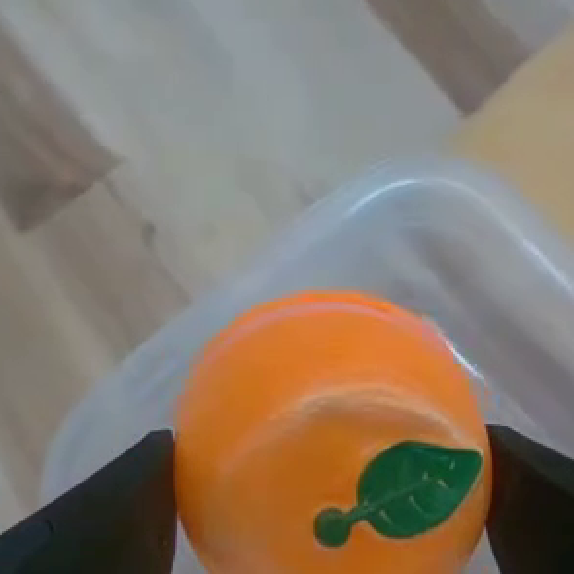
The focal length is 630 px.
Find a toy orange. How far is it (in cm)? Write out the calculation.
Position in the image: (333, 466)
Edges: (178, 463), (489, 463)
Apparent size = 489 - 178 = 311 px
Real size: about 4.5 cm
Distance = focal length * real size / apparent size = 630 * 4.5 / 311 = 9.1 cm
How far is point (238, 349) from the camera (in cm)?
9.8
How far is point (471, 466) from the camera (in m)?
0.09
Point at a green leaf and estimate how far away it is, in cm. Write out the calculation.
Position in the image: (419, 477)
Edges: (367, 465), (430, 528)
Apparent size = sqrt((430 - 367)^2 + (528 - 465)^2) = 89 px
Real size: about 1.3 cm
Distance = focal length * real size / apparent size = 630 * 1.3 / 89 = 9.2 cm
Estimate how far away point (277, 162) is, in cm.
19.4
